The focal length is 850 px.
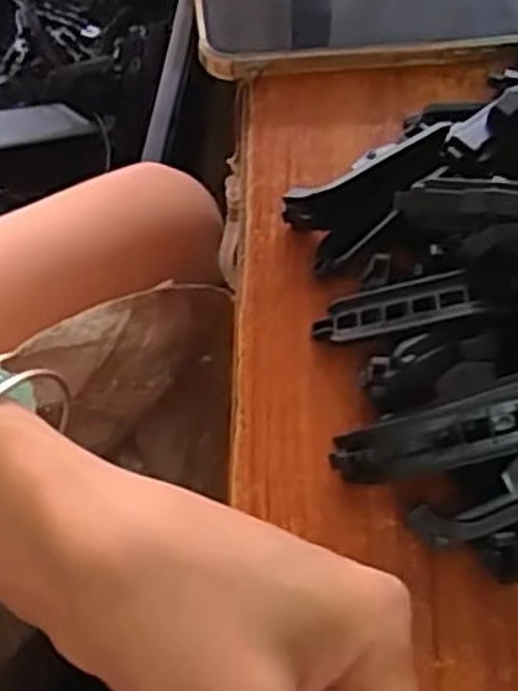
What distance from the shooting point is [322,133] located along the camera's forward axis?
0.348 metres

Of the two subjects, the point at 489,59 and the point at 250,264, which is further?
the point at 489,59

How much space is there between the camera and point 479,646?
25.8 cm

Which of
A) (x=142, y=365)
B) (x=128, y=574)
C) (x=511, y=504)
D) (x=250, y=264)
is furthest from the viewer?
(x=142, y=365)

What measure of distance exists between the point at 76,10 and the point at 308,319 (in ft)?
2.215

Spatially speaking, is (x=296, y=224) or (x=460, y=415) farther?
(x=296, y=224)

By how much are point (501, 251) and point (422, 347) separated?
4.1 cm

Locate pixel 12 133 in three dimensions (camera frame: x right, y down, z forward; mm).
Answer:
(-207, -178, 715)

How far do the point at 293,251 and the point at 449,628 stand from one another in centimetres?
14.4

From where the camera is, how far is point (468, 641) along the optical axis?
25.9 centimetres

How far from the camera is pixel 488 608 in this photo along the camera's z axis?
0.263m

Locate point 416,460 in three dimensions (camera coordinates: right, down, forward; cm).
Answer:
(4.9, 3.6, 26.7)

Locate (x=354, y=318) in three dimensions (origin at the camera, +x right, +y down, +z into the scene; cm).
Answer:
(3.4, -1.0, 29.8)

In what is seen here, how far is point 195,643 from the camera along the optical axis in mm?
175

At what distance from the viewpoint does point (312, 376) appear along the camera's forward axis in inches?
11.62

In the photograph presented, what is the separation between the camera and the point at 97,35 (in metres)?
0.839

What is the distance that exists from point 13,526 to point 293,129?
0.209 m

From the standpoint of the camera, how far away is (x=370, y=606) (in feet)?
0.630

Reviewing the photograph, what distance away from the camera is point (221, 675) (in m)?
0.173

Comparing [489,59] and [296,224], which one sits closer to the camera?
[296,224]

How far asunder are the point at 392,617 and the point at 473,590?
0.080m

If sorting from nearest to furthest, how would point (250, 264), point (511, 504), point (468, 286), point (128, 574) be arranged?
point (128, 574) < point (511, 504) < point (468, 286) < point (250, 264)

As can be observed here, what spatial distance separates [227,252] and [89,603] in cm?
29.2
